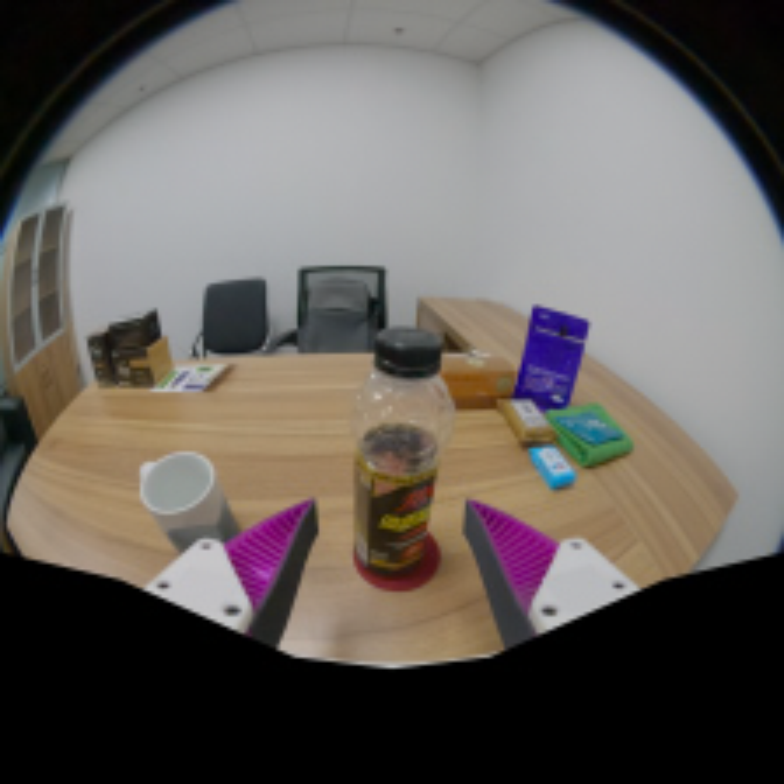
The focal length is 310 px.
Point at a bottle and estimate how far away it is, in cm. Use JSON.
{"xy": [404, 411], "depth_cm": 17.0}
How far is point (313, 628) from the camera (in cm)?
20.4
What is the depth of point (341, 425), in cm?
49.3
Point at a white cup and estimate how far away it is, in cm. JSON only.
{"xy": [183, 495], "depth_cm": 27.0}
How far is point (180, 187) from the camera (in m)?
1.174
